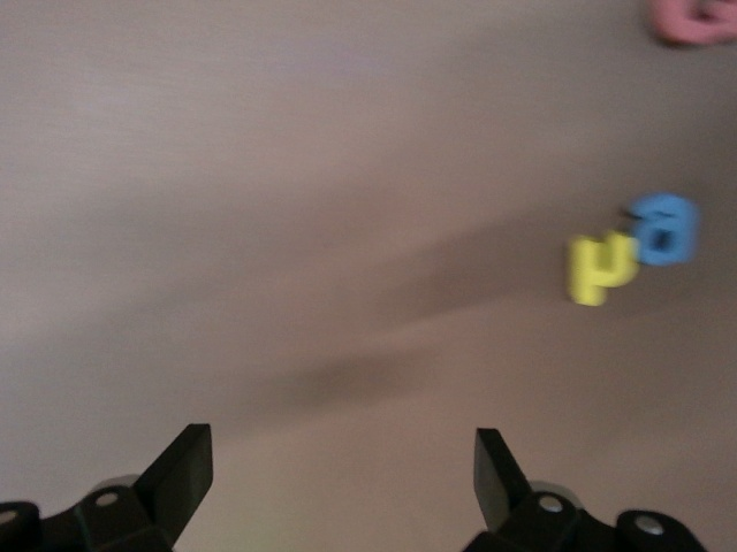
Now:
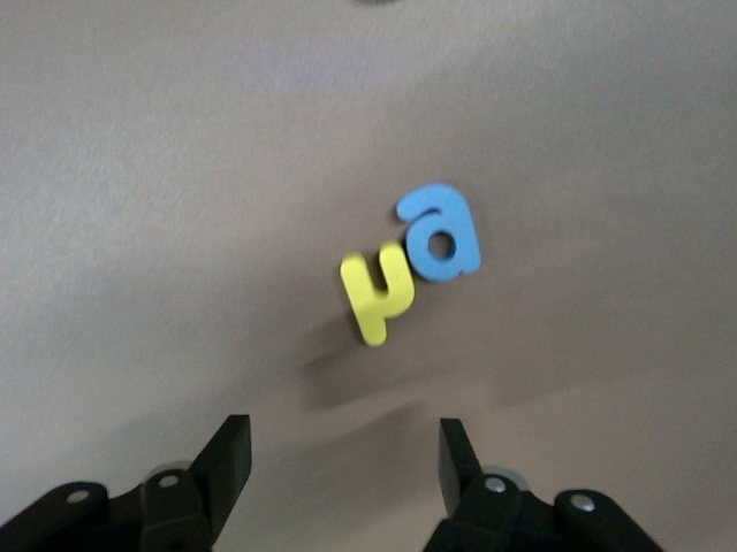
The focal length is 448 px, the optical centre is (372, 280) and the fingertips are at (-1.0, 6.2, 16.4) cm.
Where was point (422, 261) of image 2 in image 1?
[644, 249]
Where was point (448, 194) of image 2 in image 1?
[684, 205]
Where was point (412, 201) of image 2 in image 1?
[650, 204]
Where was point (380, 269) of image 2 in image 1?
[610, 250]
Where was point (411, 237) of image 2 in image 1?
[643, 231]
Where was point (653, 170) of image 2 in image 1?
out of view
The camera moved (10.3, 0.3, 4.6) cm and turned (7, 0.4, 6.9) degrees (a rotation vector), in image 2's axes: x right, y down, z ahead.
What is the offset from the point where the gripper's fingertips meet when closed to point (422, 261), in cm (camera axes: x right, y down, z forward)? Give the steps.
Same point in image 1: (644, 249)
Lens distortion: small
Without the rotation = (644, 249) rotated by (-7, -0.4, -6.9) degrees = (636, 272)
Shift in x = 636 - 422 = 214 px
Pixels from centre = 636 - 372 = 264 px
Depth = (focal length * move right - pixels from centre * move ahead) / shift = (448 * 10.3 - 264 * 4.6) / 214 = (4614.4 - 1214.4) / 214 = 3400 / 214 = 15.9 cm
Right of the camera = (x - centre x) * depth / focal length = (422 - 372) * 15.9 / 448 = 1.8 cm
Down from the camera = (y - centre y) * depth / focal length = (261 - 280) * 15.9 / 448 = -0.7 cm
Offset = (right, down, depth) - fingertips = (1.8, -0.7, 15.9) - (-1.0, 6.2, 16.4) = (2.8, -6.9, -0.5) cm
Between the fingers? no
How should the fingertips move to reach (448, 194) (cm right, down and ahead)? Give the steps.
Same point in image 1: (684, 205)
Lens distortion: small
Without the rotation = (684, 205) rotated by (-7, -0.4, -6.9) degrees = (666, 225)
Shift in x = 666 - 448 = 218 px
Pixels from centre = 666 - 372 = 294 px
Depth = (focal length * move right - pixels from centre * move ahead) / shift = (448 * 10.3 - 294 * 4.6) / 218 = (4614.4 - 1352.4) / 218 = 3262 / 218 = 15.0 cm
Right of the camera = (x - centre x) * depth / focal length = (448 - 372) * 15.0 / 448 = 2.5 cm
Down from the camera = (y - centre y) * depth / focal length = (194 - 280) * 15.0 / 448 = -2.9 cm
Offset = (right, down, depth) - fingertips = (2.5, -2.9, 15.0) - (-1.0, 6.2, 16.4) = (3.5, -9.1, -1.4) cm
Between the fingers? no
